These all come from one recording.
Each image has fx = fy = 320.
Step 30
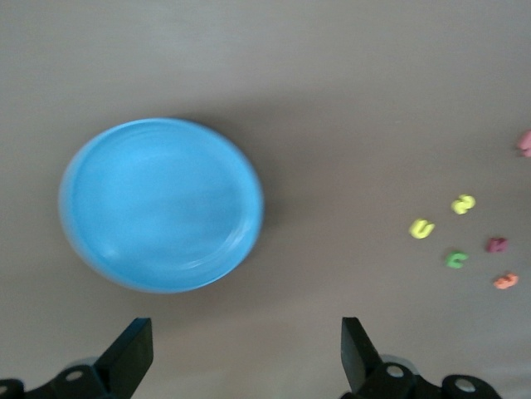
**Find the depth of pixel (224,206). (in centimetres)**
36 centimetres.

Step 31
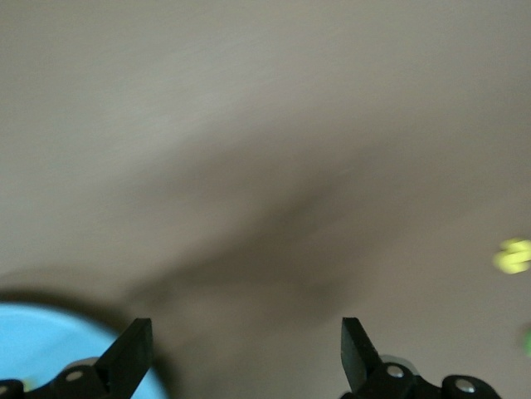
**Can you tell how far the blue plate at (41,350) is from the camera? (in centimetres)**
20 centimetres.

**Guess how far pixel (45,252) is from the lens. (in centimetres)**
20 centimetres.

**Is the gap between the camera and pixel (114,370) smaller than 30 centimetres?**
Yes.

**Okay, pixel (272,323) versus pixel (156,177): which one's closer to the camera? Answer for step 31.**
Pixel (156,177).

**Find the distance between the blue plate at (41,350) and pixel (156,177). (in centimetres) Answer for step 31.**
13 centimetres.

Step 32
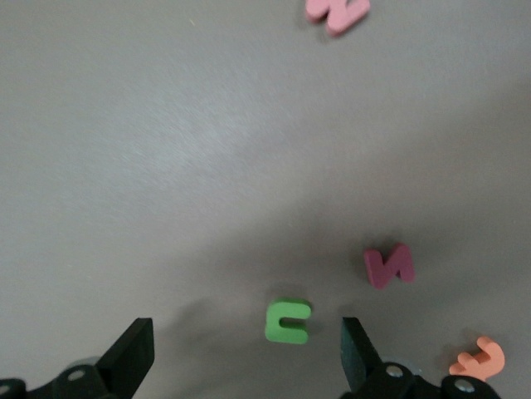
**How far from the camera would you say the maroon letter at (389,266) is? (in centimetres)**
18 centimetres.

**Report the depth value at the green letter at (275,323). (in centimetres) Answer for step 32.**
18 centimetres.

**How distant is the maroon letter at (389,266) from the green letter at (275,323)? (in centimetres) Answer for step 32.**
7 centimetres.

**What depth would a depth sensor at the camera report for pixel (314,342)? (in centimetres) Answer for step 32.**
19 centimetres.

